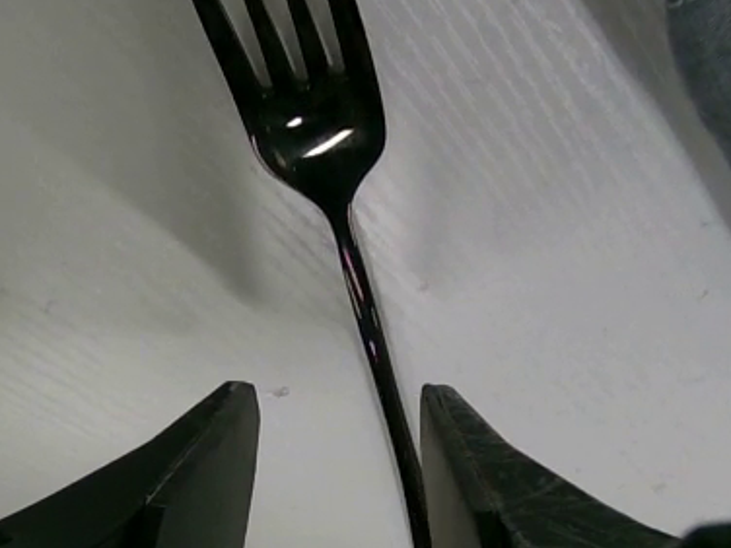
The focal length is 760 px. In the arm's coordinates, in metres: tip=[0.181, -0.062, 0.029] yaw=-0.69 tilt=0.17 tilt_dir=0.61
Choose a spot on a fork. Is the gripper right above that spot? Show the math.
Fork: at (315, 150)
Where the gripper would land: (331, 329)
Offset right in the picture: about -0.001 m
Offset up in the picture: about 0.046 m
Picture right, in the arm's axes = (cos(yaw), sin(yaw)) = (cos(-0.69), sin(-0.69)) = (0.771, -0.637)
Picture up, in the arm's axes = (-sin(yaw), cos(yaw)) = (0.637, 0.771)
Move = offset right * picture right + offset up * picture up = -0.001 * (0.771, -0.637) + 0.046 * (0.637, 0.771) = (0.029, 0.036) m
Target = tip + move = (0.181, -0.062) + (0.029, 0.036) = (0.210, -0.026) m
Distance to move = sqrt(0.029^2 + 0.036^2) = 0.046 m
Lined up (within 0.02 m)? 0.046 >= 0.02, so no
